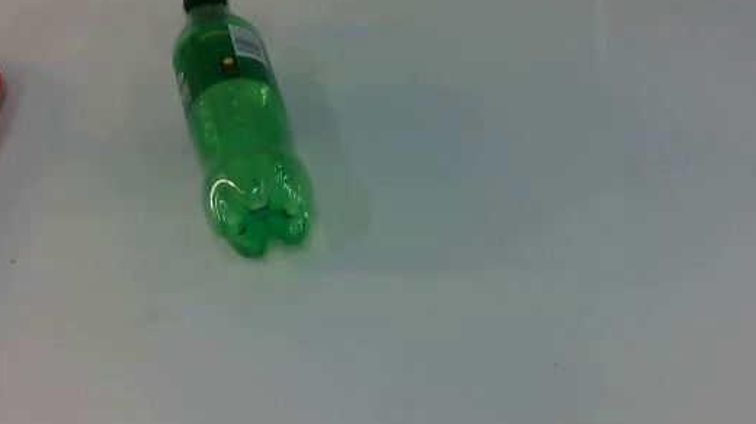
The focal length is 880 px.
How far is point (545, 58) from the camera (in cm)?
62.5
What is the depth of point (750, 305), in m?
0.481
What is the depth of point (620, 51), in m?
0.626
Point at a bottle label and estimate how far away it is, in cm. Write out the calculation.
Position in the image: (224, 51)
Opposite edges: (176, 77), (263, 48)
Apparent span = √((263 - 176)² + (77 - 48)²) = 92 px
Physical span ≈ 5.6 cm
Depth = focal length · physical span / apparent span = 880 · 5.6 / 92 = 53.6 cm
